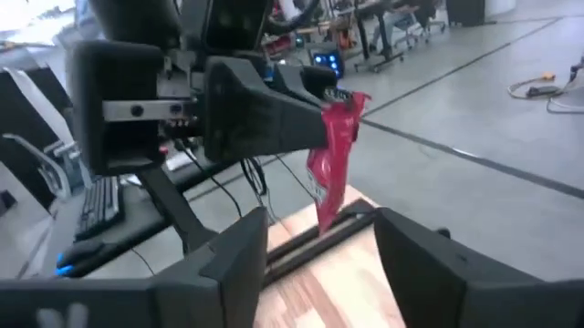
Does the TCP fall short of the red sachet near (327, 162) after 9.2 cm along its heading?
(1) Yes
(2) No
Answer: (2)
